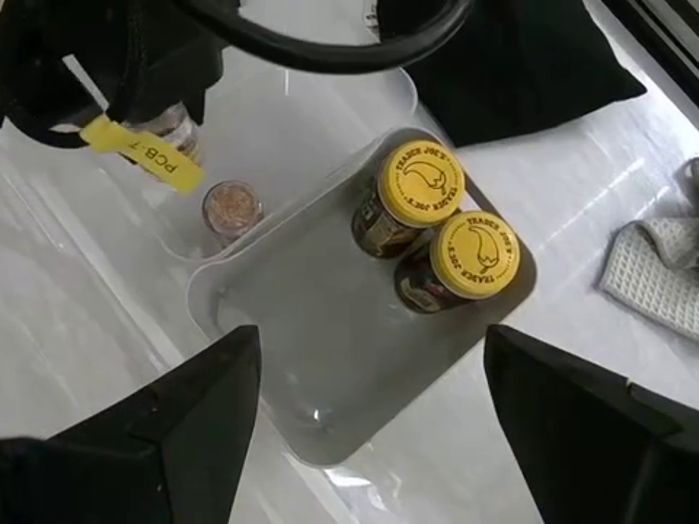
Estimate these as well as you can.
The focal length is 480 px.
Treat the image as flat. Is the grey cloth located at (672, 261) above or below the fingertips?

above

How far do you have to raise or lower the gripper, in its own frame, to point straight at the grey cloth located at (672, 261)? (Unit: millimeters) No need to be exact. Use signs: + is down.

83

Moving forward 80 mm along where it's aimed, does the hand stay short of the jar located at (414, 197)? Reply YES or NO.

YES

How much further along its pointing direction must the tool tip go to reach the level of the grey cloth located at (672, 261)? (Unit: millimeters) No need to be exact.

284

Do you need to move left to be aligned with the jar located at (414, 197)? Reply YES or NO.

NO

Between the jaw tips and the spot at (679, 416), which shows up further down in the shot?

the spot at (679, 416)

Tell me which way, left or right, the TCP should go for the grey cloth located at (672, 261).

right

